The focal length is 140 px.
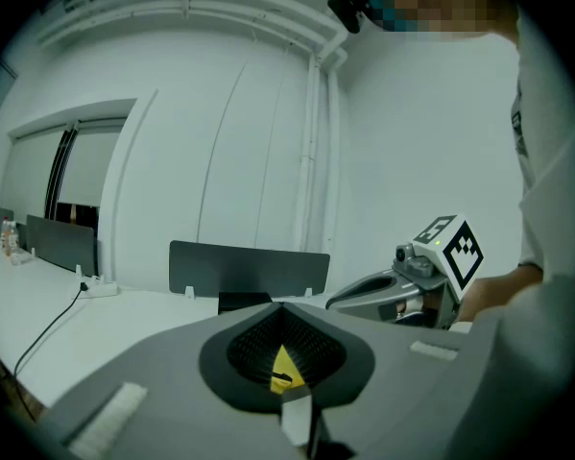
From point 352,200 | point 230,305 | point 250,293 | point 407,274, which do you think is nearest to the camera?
point 407,274

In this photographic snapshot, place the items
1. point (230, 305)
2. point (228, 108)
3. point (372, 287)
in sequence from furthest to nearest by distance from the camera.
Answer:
point (228, 108), point (230, 305), point (372, 287)

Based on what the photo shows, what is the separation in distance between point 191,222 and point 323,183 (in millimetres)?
815

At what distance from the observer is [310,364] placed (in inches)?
2.54

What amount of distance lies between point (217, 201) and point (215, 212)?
60mm

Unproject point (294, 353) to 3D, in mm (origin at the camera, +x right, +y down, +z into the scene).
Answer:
(5, 84, 81)

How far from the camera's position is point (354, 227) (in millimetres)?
958

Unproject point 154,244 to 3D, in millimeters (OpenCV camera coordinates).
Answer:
(-654, 70, 553)

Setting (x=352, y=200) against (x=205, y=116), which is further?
(x=352, y=200)

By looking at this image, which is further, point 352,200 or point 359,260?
point 352,200

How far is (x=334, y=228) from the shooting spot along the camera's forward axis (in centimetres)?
86.5

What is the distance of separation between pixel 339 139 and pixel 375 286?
103.9 cm

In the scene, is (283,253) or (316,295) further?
(316,295)

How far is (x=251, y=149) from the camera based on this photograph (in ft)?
2.438

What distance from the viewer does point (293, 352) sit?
82 mm

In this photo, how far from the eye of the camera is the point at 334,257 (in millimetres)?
938

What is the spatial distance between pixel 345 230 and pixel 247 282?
72.2cm

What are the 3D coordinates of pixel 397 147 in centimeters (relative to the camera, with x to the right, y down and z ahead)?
(69.1, -51.3, 71.4)

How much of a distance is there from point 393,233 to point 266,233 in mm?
714

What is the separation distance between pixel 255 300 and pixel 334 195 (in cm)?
73.1

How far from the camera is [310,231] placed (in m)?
0.892

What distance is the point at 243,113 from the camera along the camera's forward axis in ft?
2.340

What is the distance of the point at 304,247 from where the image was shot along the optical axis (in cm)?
80.4
